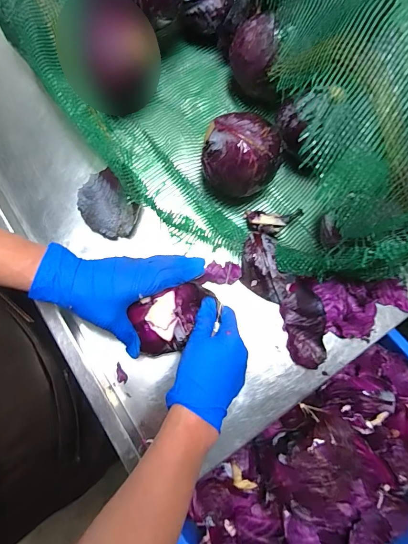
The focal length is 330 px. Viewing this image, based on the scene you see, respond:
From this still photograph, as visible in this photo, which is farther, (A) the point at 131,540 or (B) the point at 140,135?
(B) the point at 140,135

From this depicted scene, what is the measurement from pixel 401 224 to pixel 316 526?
0.584m

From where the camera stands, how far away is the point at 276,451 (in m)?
0.603

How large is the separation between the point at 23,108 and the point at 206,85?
31.3 cm

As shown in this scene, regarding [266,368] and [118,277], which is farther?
[266,368]

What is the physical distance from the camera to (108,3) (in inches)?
14.13

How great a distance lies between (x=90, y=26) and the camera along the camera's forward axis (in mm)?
375

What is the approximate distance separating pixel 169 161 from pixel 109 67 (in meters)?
0.159

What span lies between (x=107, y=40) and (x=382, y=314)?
21.80 inches

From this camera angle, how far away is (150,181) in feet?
1.691

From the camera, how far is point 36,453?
0.354 metres

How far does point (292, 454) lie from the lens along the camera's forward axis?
590mm

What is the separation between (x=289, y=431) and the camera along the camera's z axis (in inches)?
24.31

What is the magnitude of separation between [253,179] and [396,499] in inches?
26.57

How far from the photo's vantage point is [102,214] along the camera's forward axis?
0.494 m

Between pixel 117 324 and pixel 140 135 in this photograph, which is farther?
pixel 140 135

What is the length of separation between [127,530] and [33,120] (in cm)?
56.0

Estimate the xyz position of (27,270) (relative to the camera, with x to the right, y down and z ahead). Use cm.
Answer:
(-18.2, -0.8, 33.0)

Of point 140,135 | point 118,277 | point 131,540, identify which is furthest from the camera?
point 140,135

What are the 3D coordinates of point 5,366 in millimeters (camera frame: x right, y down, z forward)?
(-207, 91, 345)

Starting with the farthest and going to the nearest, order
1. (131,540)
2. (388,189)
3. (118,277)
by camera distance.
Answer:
(388,189)
(118,277)
(131,540)

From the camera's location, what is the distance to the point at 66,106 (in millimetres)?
412

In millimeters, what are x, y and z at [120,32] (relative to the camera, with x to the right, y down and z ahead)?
(-111, -322, 394)
